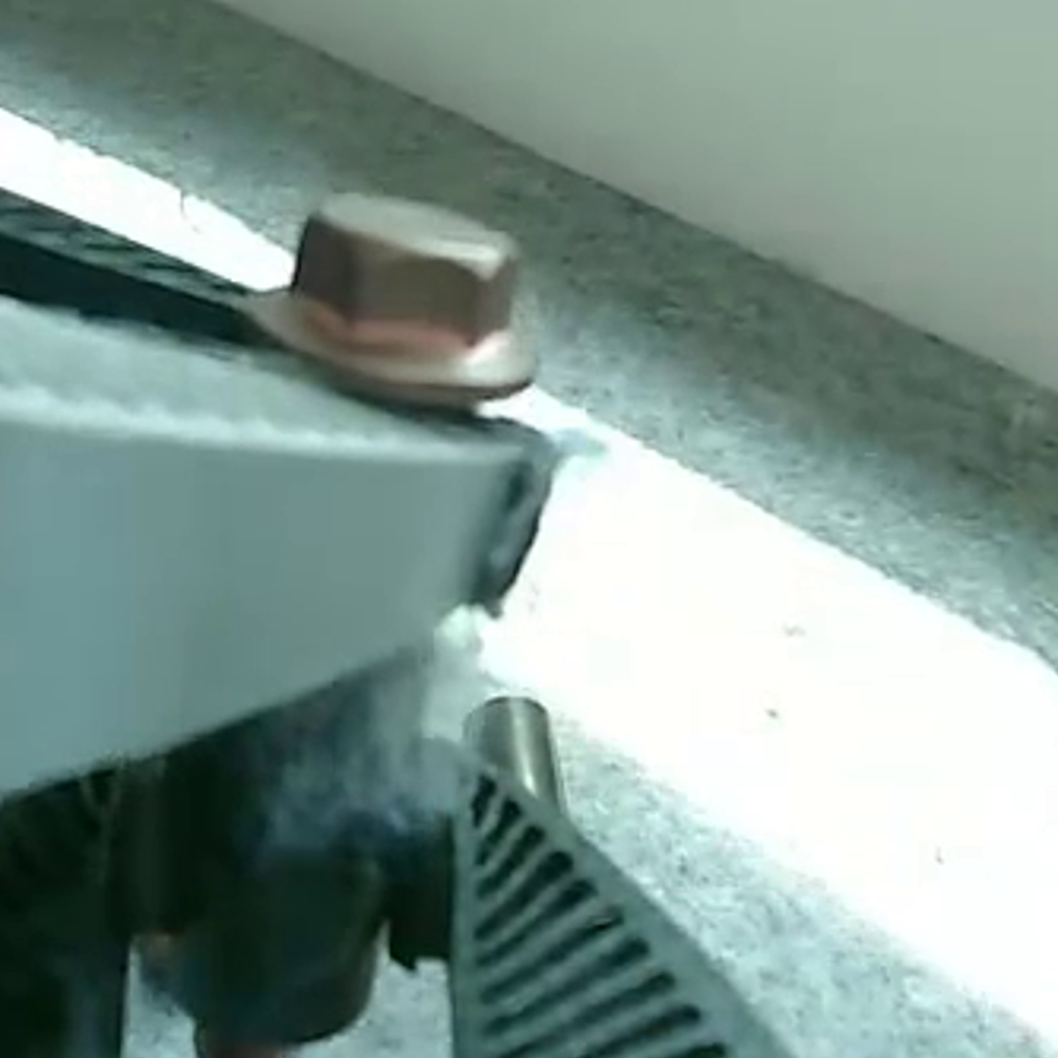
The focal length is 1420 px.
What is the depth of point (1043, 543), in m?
0.380
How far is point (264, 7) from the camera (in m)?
0.584
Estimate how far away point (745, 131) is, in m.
0.480
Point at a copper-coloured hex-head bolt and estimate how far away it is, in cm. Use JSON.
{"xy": [400, 302], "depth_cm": 9.4}
